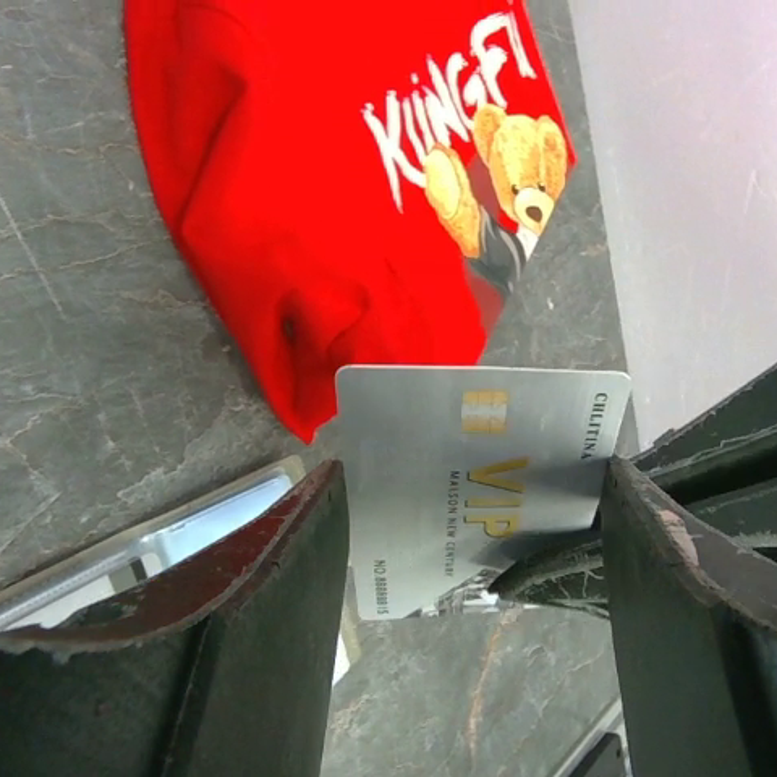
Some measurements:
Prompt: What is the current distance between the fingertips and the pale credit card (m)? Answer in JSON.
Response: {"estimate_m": 0.015}

